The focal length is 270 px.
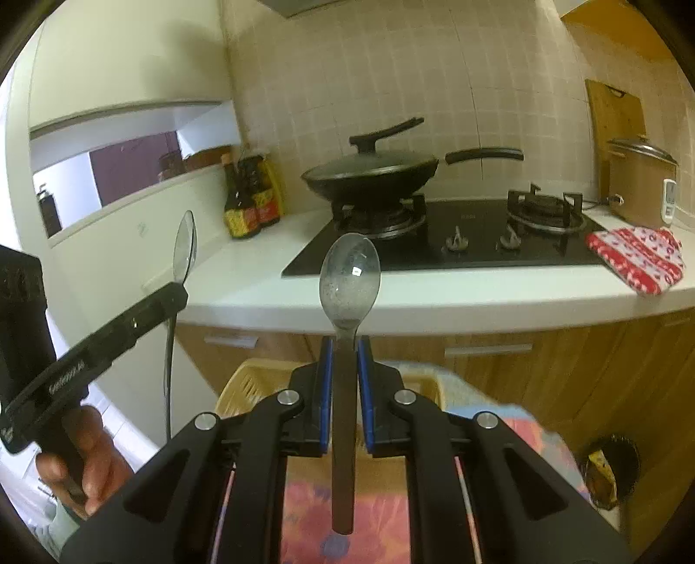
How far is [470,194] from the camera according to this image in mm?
768

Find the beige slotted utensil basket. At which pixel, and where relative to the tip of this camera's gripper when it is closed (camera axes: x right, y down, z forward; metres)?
(248, 384), offset (-0.099, 0.065, 0.109)

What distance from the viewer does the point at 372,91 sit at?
2.223ft

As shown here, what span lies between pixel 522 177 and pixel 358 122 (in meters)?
0.567

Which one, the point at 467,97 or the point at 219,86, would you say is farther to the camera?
the point at 219,86

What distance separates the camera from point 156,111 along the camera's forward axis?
0.527 m

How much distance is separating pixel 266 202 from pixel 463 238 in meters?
0.625

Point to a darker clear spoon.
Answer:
(350, 282)

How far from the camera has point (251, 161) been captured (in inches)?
29.72

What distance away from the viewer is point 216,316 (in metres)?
0.455

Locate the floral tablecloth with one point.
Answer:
[378,490]

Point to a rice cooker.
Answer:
(639, 182)

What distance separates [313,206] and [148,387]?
30.85 inches

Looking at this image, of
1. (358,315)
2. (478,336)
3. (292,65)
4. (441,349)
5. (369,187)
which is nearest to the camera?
(358,315)

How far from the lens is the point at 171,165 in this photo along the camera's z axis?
68.5cm

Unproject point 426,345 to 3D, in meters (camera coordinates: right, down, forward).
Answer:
(0.120, 0.095, 0.380)

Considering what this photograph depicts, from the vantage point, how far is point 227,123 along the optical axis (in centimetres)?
80.1

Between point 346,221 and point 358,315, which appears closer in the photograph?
point 358,315

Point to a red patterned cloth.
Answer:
(637, 258)

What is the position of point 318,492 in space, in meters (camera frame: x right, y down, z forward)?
(-0.033, 0.242, 0.234)

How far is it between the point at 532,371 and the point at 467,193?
607 mm

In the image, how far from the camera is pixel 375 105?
2.306ft
